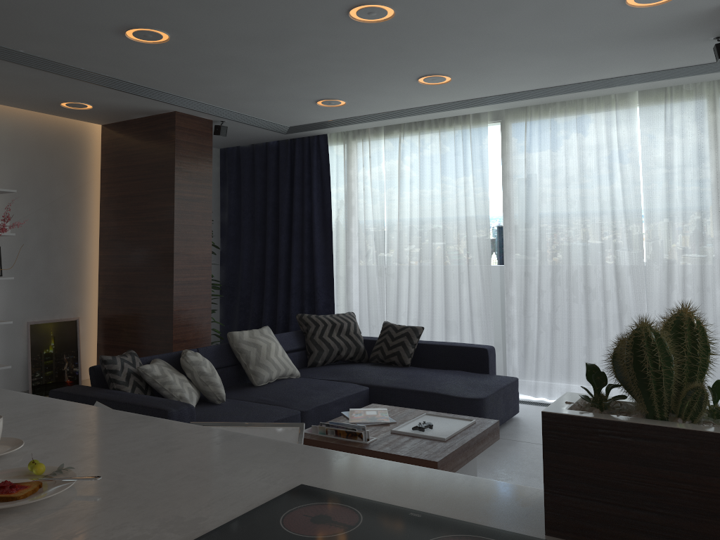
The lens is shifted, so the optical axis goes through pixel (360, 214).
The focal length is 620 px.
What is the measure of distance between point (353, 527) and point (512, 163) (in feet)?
15.8

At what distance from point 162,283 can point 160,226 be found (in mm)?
506

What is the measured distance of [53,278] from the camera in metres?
5.70

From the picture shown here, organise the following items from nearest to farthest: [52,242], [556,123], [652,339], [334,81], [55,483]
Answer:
[652,339], [55,483], [334,81], [556,123], [52,242]

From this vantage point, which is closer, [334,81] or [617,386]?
[617,386]

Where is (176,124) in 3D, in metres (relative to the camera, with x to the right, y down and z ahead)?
(-1.63, -0.80, 5.53)

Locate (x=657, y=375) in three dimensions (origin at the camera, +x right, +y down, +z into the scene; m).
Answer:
(0.48, 0.26, 1.00)

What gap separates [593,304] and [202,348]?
314 centimetres

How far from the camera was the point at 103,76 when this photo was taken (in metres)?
4.47

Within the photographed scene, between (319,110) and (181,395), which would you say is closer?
(181,395)

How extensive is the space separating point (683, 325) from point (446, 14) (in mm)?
2677

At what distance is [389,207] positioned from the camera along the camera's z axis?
627cm

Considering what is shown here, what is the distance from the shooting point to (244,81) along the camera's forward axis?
4.63 meters

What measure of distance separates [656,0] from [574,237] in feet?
8.05

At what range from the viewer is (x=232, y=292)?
7.24 m

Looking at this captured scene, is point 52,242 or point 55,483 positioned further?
point 52,242

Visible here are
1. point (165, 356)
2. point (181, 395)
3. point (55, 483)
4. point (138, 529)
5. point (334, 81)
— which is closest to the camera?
point (138, 529)

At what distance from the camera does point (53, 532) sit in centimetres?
107

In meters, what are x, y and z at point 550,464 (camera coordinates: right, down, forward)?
(0.32, 0.42, 1.04)

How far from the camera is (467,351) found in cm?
507

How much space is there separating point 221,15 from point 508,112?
10.1 ft

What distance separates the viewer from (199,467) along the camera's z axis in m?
1.40

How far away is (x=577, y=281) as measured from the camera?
207 inches
